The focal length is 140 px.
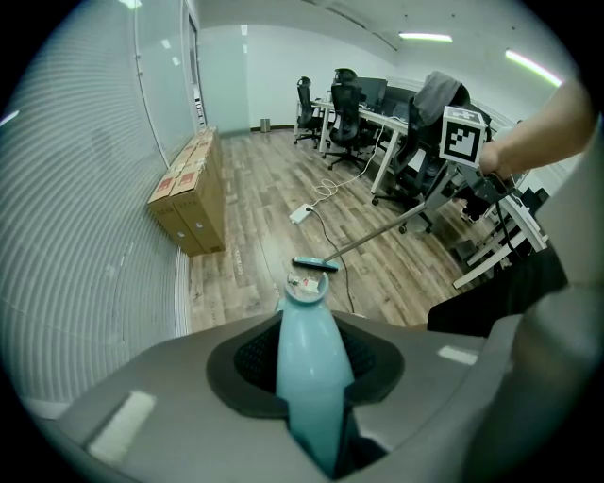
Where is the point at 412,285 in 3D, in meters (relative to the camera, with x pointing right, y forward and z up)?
(0.757, 0.806, -0.304)

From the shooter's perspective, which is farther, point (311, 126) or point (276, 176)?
point (311, 126)

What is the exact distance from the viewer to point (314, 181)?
1.46m

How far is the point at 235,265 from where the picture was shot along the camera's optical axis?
799 mm

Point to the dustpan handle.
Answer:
(310, 367)

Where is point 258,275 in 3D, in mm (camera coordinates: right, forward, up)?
(-247, 774, -198)

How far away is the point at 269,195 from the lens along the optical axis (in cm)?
124.7

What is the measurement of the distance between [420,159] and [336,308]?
3.884ft

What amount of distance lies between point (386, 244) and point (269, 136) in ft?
10.10

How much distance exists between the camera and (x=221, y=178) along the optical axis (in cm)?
126.1

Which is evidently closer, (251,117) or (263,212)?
(263,212)

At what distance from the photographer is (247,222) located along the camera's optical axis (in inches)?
40.42

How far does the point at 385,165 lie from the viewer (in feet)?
3.87

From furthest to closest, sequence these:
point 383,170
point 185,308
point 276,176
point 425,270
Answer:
point 276,176 > point 383,170 > point 425,270 > point 185,308

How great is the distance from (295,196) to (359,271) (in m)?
0.84

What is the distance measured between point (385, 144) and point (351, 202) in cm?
213.1

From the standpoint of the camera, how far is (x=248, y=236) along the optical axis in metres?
0.94

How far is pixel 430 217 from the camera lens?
51.72 inches
